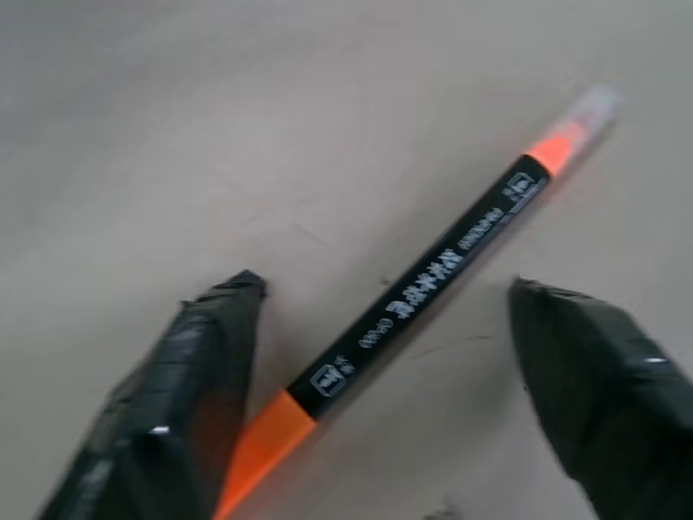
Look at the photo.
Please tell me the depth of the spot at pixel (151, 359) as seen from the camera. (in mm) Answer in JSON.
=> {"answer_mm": 63}
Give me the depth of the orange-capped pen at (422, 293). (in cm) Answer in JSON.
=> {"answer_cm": 9.9}
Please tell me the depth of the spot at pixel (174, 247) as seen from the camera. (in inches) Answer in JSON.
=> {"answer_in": 4.3}
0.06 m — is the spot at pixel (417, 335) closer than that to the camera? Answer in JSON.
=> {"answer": false}
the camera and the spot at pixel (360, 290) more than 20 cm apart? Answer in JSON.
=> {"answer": false}
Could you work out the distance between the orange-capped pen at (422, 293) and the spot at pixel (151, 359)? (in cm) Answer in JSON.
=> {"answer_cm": 5.9}
